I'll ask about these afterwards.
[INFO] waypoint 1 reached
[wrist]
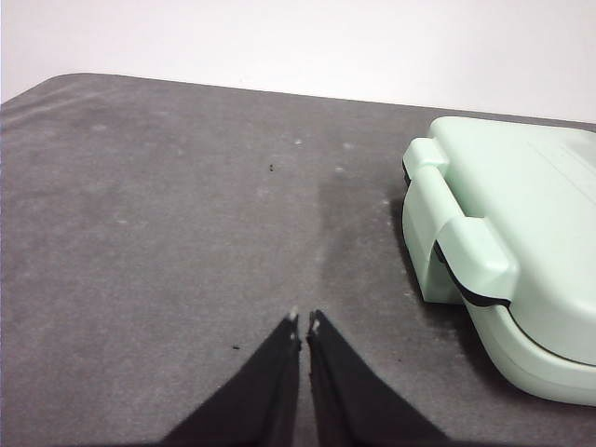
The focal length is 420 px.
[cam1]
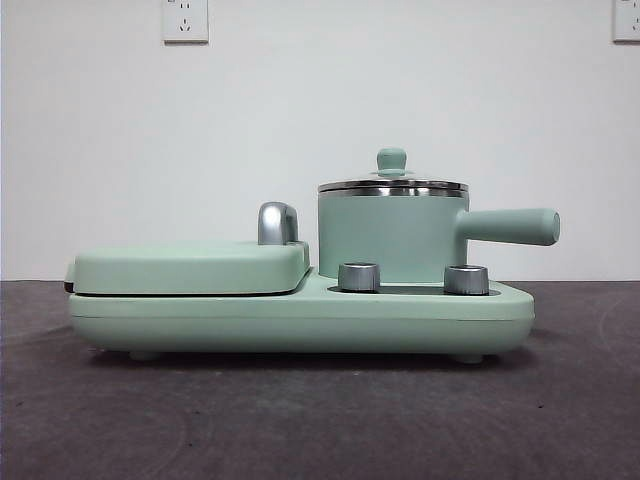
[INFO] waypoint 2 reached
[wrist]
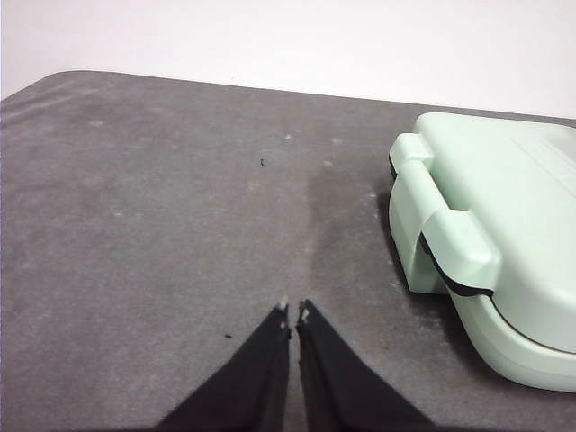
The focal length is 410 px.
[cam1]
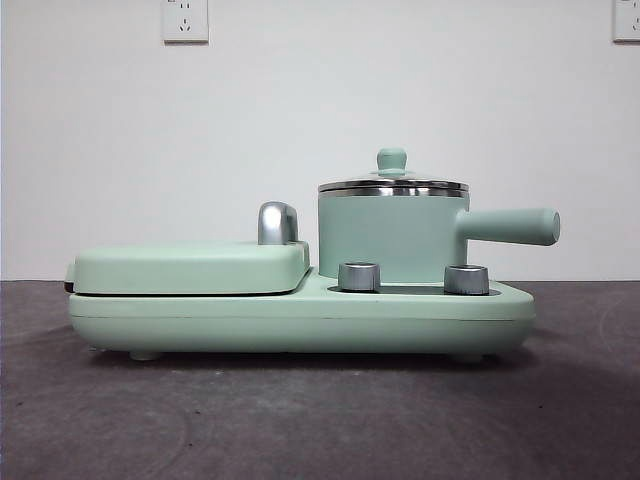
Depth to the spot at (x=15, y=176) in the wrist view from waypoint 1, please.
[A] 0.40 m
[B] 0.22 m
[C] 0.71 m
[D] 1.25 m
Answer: A
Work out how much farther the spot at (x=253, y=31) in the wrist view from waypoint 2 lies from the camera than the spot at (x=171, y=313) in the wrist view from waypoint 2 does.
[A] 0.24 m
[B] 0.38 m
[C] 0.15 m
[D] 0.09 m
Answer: B
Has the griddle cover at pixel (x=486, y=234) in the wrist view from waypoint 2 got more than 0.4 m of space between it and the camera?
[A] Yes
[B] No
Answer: B
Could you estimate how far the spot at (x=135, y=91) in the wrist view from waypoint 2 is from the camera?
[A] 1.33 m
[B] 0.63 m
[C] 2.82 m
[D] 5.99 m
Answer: B
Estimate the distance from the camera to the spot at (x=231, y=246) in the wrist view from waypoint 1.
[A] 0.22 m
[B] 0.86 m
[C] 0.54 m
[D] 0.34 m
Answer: D
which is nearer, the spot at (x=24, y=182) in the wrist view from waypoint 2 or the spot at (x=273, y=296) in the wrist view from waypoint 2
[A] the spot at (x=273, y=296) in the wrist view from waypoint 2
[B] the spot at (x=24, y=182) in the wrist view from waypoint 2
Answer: A
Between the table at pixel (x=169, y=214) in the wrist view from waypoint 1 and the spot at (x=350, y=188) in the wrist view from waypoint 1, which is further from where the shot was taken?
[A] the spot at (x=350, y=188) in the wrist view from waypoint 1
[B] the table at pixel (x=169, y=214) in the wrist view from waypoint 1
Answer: A
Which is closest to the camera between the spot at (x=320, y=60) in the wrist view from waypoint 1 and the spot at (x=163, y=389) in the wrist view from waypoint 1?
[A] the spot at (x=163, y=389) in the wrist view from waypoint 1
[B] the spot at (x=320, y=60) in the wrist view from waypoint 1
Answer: A
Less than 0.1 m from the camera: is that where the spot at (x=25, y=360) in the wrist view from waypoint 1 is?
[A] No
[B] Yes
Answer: A
